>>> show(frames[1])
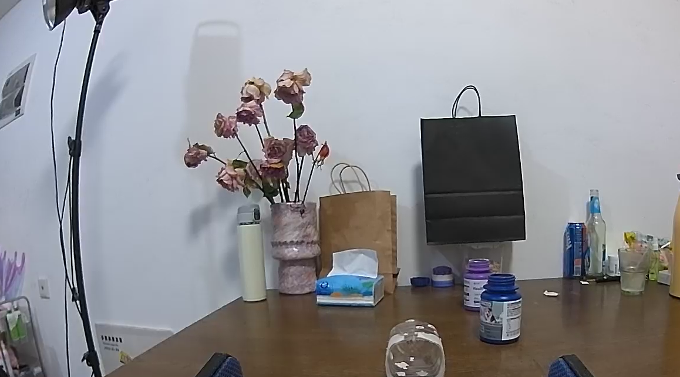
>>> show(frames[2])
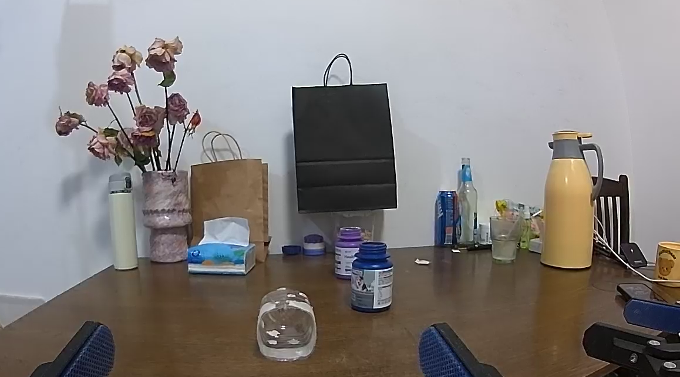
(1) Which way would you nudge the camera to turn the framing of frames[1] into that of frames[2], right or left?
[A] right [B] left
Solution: A
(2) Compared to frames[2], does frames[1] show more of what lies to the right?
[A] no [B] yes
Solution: A
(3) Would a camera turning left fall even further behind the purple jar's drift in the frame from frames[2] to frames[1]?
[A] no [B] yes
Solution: B
